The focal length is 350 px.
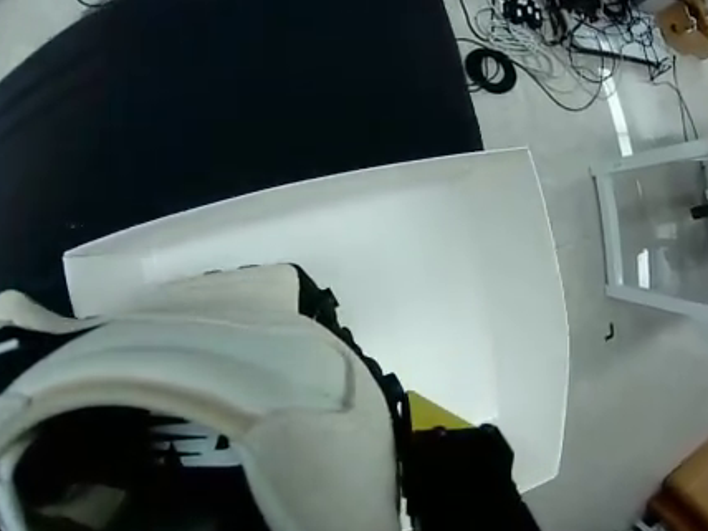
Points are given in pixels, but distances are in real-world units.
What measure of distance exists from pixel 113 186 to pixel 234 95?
0.603 feet

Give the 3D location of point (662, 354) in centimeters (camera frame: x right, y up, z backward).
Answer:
(162.6, -47.5, -126.0)

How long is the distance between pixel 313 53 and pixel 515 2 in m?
1.301

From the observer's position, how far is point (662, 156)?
0.746 meters

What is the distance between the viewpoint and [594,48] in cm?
100.6

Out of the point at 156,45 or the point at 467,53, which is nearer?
the point at 156,45

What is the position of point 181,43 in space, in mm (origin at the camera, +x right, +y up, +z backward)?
(-221, 276, -332)

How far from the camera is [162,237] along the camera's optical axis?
28.8 cm

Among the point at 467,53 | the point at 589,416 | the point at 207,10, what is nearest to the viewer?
the point at 207,10

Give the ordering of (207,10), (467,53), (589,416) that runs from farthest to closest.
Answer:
1. (589,416)
2. (467,53)
3. (207,10)

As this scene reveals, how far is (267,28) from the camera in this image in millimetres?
337

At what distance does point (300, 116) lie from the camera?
0.349 m

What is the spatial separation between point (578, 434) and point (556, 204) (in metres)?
1.091

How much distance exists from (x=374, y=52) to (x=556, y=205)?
43.56 inches

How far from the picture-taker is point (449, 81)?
0.354 metres

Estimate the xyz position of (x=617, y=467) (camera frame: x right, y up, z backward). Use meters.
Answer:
(1.502, -1.176, -1.321)

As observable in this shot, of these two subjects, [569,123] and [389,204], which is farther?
[569,123]

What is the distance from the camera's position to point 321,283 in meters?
0.361

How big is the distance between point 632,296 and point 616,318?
21.1cm

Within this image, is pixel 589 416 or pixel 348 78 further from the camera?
pixel 589 416

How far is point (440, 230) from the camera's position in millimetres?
363

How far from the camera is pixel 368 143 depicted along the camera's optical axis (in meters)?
0.355

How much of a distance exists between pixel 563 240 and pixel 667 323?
909 mm
